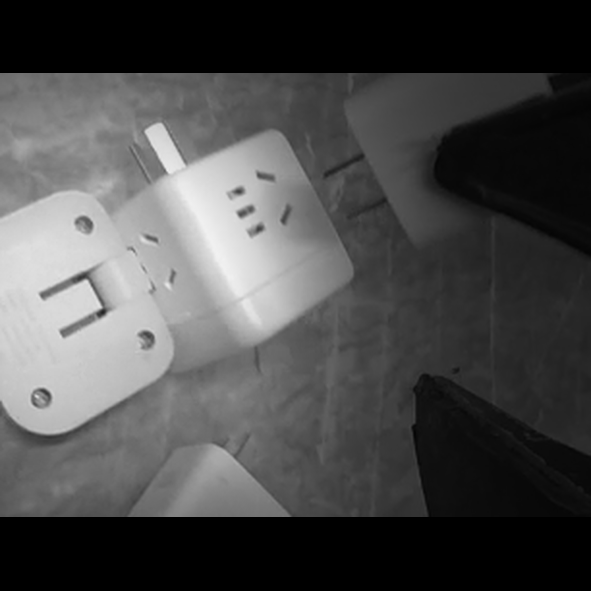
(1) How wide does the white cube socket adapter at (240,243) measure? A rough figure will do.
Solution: Best guess: 61 mm.
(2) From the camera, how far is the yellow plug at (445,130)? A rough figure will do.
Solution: 165 mm, roughly.
